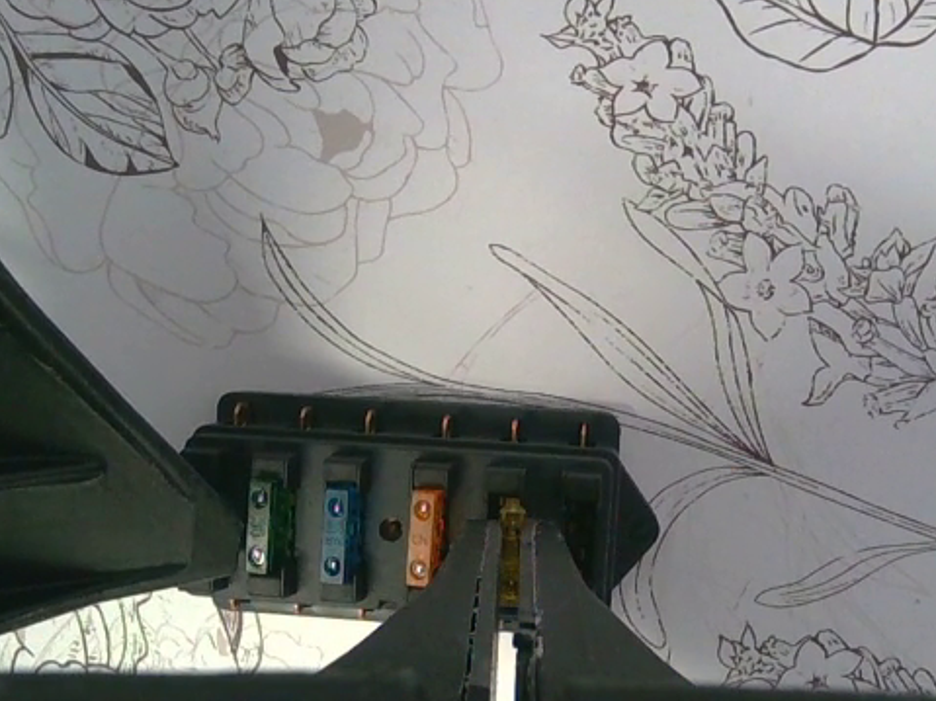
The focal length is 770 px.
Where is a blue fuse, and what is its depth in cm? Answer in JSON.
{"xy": [344, 506], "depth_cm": 16.1}
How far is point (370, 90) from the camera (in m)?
0.179
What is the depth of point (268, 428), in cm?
17.1
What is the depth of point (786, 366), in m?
0.178
